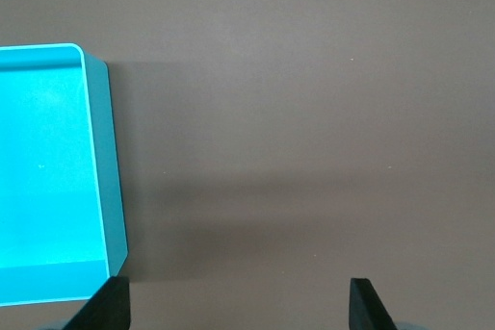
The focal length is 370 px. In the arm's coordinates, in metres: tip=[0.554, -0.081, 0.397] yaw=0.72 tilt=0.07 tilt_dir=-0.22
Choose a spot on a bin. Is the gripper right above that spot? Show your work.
Bin: at (108, 168)
Going straight down, the gripper lands at: (247, 147)
Gap right in the picture ≈ -0.190 m
Gap up in the picture ≈ -0.015 m
Picture right, in the arm's axes = (cos(yaw), sin(yaw)) = (cos(0.72), sin(0.72)) = (0.752, 0.659)
Picture up, in the arm's axes = (-sin(yaw), cos(yaw)) = (-0.659, 0.752)
Move = gap right × picture right + gap up × picture up = -0.190 × (0.752, 0.659) + (-0.015) × (-0.659, 0.752) = (-0.133, -0.136) m
New position = tip + move = (0.554, -0.081) + (-0.133, -0.136) = (0.421, -0.217) m
Distance to move = √((-0.133)² + (-0.136)²) = 0.190 m
Lined up (within 0.02 m)? 0.190 ≥ 0.02, so no
